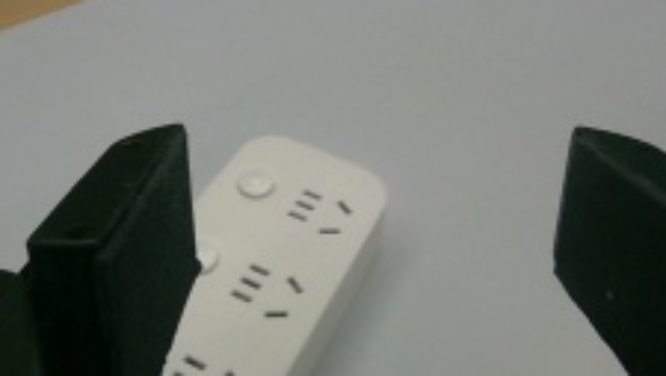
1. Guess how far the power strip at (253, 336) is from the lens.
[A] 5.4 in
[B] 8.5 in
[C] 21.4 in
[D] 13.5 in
[B] 8.5 in
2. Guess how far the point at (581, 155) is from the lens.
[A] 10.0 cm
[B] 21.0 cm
[A] 10.0 cm
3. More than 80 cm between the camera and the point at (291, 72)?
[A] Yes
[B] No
[B] No
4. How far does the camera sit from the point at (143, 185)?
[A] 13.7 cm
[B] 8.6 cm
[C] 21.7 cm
[B] 8.6 cm
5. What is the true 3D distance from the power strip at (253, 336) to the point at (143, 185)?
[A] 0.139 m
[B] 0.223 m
[A] 0.139 m
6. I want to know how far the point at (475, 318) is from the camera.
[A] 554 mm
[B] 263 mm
[B] 263 mm
